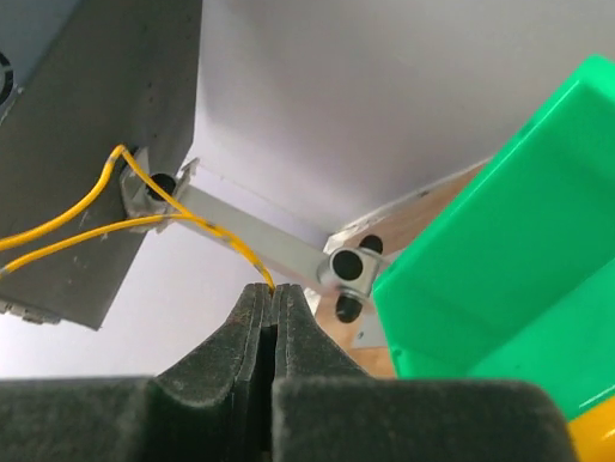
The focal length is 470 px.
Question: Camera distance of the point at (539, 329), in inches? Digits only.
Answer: 9.1

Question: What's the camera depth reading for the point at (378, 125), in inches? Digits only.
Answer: 18.0

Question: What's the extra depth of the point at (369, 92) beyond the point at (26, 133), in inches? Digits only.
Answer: 8.0

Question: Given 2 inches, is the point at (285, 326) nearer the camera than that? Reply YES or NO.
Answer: NO

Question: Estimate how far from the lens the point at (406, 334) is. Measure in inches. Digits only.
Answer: 9.5

